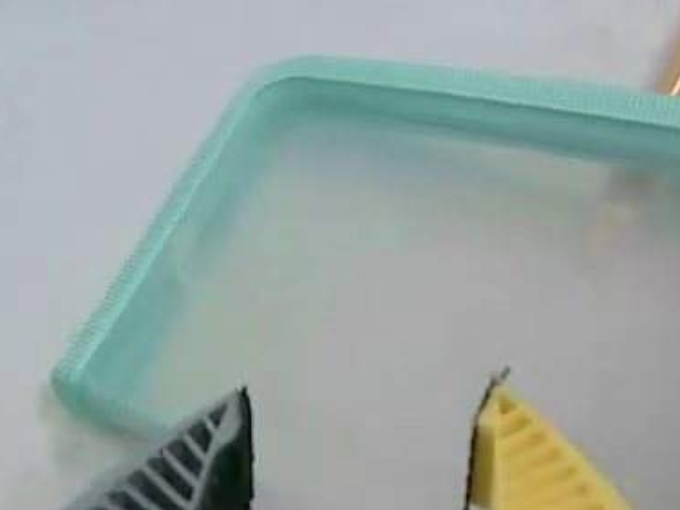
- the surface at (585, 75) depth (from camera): 25.1 centimeters
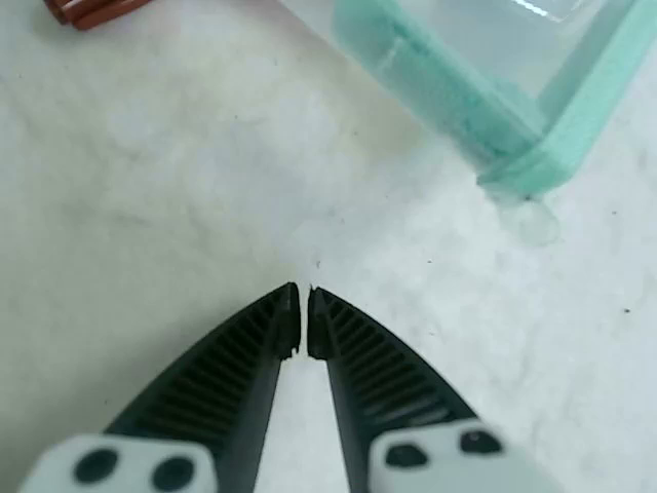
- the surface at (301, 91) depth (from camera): 16.6 centimeters
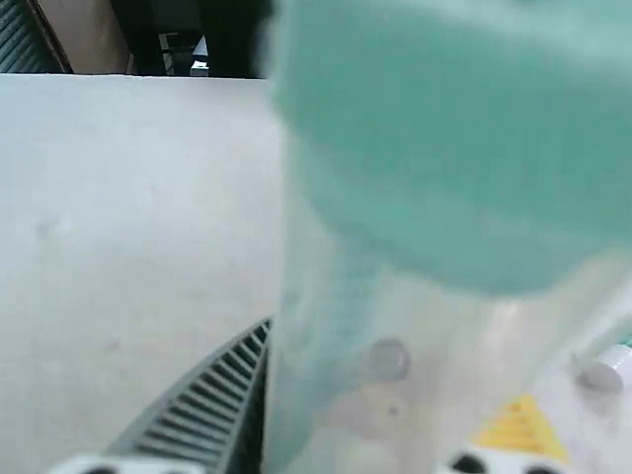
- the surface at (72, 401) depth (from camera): 22.2 centimeters
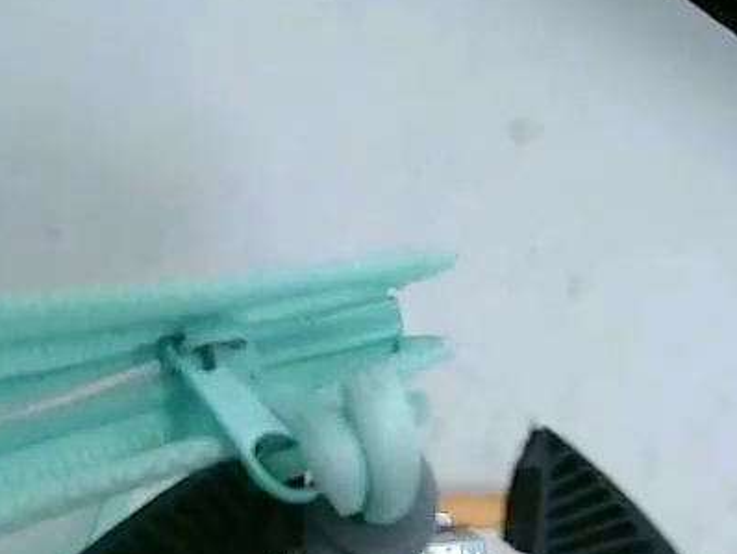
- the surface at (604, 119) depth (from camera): 37.9 centimeters
